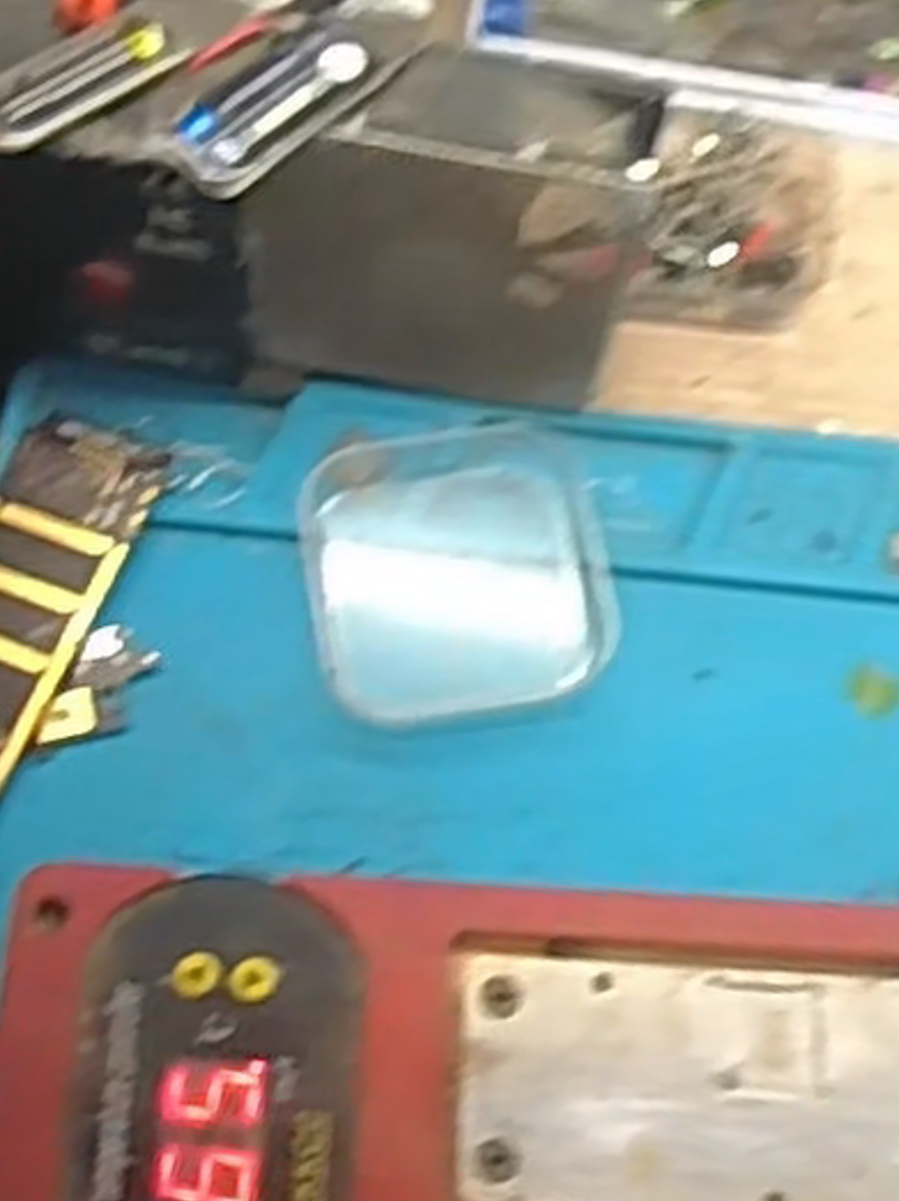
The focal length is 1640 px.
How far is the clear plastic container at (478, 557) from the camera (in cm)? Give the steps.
Edges: (303, 575), (612, 575)
Real size: about 6.8 cm
Size in pixels = 612 - 303 = 309 px
Distance from the camera = focal length * real size / size in pixels = 1640 * 6.8 / 309 = 36.1 cm
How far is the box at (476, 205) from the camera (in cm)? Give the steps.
Edges: (238, 210), (649, 210)
Real size: about 8.8 cm
Size in pixels = 649 - 238 = 411 px
Distance from the camera = focal length * real size / size in pixels = 1640 * 8.8 / 411 = 35.1 cm
